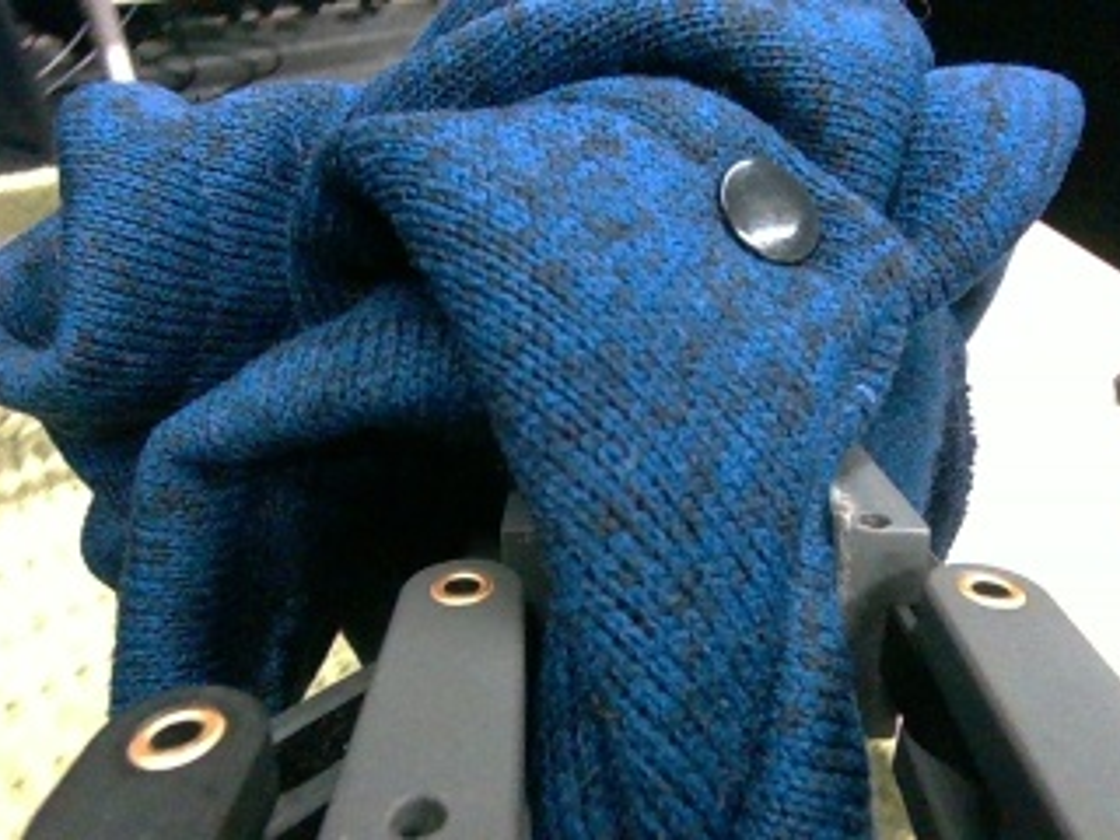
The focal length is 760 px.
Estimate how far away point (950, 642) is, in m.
0.065
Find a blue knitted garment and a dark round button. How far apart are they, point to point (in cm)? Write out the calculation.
Blue knitted garment: pixel (393, 295), depth: about 8.0 cm
Dark round button: pixel (768, 208), depth: about 7.2 cm
Gap across the image: about 3.9 cm
Depth gap = 8.0 - 7.2 = 0.8 cm
Total distance = sqrt(gap across the image^2 + depth gap^2) = sqrt(3.9^2 + 0.8^2) = 4.0 cm
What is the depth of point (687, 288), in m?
0.068
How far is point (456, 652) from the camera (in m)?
0.063
